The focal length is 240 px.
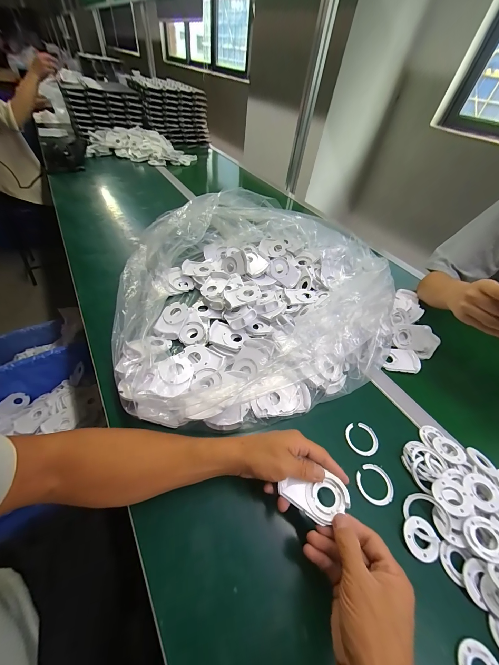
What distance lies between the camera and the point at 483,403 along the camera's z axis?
23.30 inches

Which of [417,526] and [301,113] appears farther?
[301,113]

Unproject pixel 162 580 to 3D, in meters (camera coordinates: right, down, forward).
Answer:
(-0.097, 0.277, 0.268)

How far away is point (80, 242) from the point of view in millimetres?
681

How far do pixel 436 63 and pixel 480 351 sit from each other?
4.884 ft

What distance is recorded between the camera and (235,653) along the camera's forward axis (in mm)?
239

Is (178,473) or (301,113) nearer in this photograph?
(178,473)

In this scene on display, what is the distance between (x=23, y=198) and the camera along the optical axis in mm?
1372

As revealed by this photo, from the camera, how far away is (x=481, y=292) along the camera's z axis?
0.373 meters

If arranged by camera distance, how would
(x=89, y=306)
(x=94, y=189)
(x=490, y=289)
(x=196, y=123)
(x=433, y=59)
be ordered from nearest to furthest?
(x=490, y=289)
(x=89, y=306)
(x=94, y=189)
(x=433, y=59)
(x=196, y=123)

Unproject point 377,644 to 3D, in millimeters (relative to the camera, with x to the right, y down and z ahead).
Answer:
(102, 249, 192)

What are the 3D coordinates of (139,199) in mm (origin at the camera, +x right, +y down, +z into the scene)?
(-453, -548, 993)

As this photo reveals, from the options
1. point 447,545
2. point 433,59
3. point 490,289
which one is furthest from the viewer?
point 433,59

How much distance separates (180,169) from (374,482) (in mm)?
1537

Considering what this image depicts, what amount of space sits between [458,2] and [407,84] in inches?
10.50

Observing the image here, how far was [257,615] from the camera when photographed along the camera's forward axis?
0.259 m

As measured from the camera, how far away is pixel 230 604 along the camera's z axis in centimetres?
26.1

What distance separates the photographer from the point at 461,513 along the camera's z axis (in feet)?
1.024

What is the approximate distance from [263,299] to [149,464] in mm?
381

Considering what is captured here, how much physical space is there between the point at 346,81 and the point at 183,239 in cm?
131.0

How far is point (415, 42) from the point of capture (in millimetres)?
1180

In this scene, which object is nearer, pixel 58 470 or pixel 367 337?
pixel 58 470

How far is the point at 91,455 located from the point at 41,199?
189.3 cm
